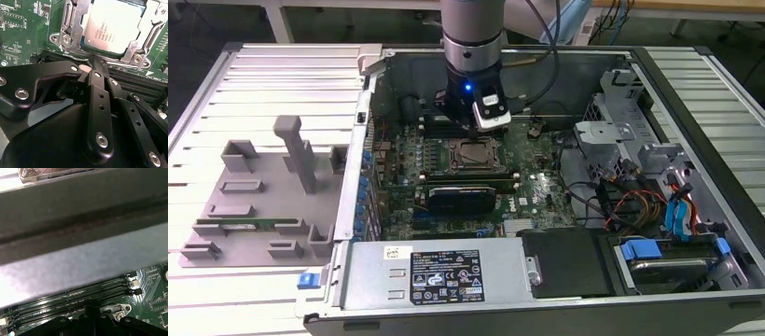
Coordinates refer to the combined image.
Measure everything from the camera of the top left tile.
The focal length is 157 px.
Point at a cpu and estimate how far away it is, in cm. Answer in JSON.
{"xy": [112, 25], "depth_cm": 13.1}
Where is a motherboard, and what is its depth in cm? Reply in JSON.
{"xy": [23, 14], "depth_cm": 14.2}
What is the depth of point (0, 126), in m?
0.062
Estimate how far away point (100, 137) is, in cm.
6.4
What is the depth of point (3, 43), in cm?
16.3
